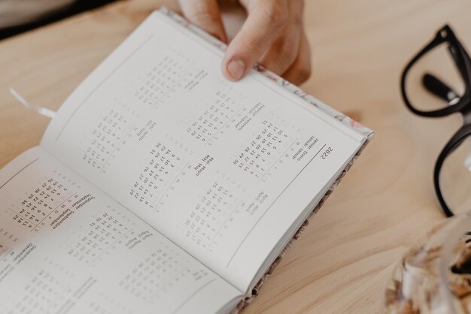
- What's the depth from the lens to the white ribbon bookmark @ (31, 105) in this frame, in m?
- ~0.551m.
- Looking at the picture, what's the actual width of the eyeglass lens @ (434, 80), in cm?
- ~5.1cm.
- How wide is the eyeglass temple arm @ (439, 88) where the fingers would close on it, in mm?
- ~11mm.
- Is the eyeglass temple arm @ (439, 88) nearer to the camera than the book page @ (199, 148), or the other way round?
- The book page.
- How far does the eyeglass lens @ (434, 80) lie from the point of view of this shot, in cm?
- ~60.5cm.
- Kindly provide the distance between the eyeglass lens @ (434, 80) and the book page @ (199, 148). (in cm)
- ~20.3cm.
